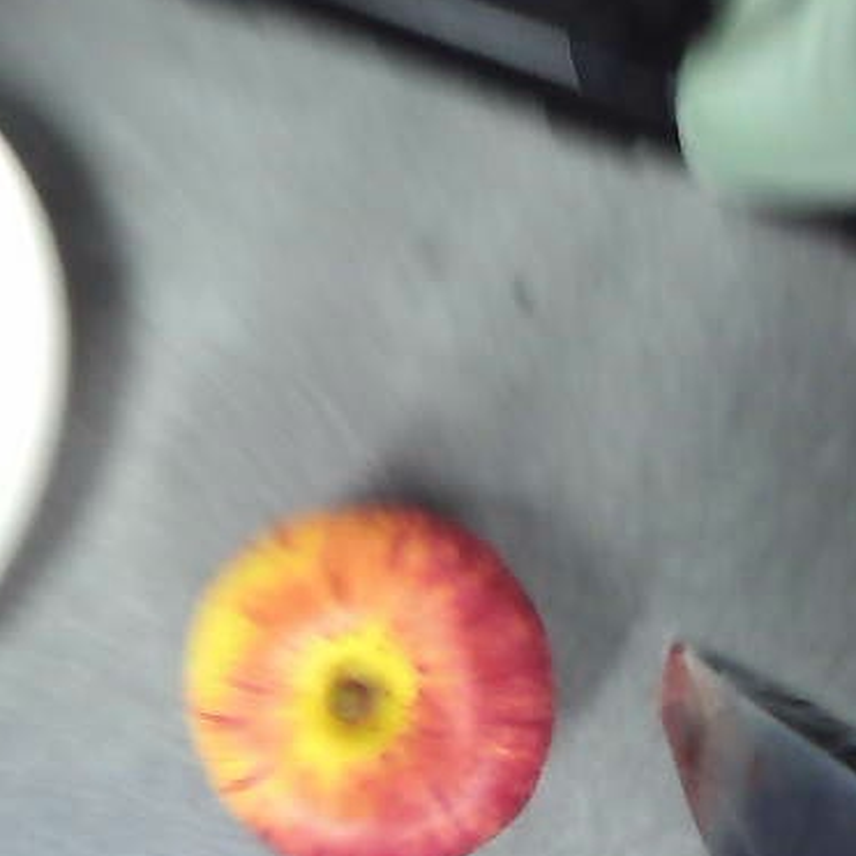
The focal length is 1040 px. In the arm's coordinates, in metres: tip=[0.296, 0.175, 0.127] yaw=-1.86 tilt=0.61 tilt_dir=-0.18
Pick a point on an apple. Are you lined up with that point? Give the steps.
Apple: pixel (372, 679)
Where the gripper would land if it went straight down: (332, 678)
Gap right in the image ≈ 0.007 m
Gap up in the image ≈ 0.000 m
Image right, in the arm's axes = (cos(yaw), sin(yaw)) = (cos(-1.86), sin(-1.86)) = (-0.285, -0.958)
Image up, in the arm's axes = (-sin(yaw), cos(yaw)) = (0.958, -0.285)
Move = gap right × image right + gap up × image up = 0.007 × (-0.285, -0.958) + 0.000 × (0.958, -0.285) = (-0.002, -0.007) m
New position = tip + move = (0.296, 0.175) + (-0.002, -0.007) = (0.294, 0.168) m
Length of the move = √((-0.002)² + (-0.007)²) = 0.007 m
Lined up (within 0.02 m)? 0.007 < 0.02, so yes
